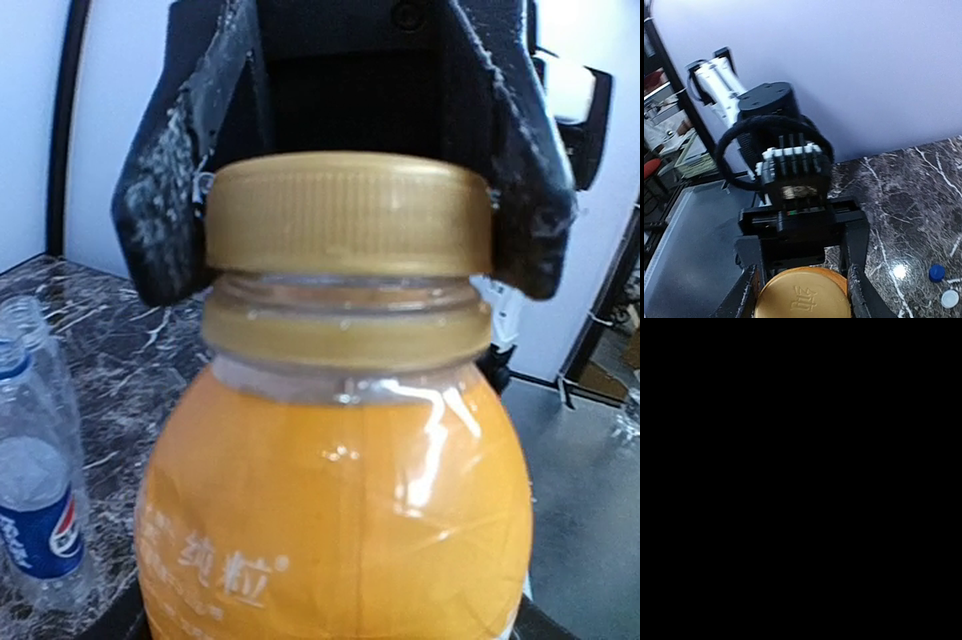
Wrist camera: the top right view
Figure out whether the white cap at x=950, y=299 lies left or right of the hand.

right

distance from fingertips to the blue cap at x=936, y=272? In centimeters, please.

37.2

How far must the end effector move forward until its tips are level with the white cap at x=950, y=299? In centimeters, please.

8.9

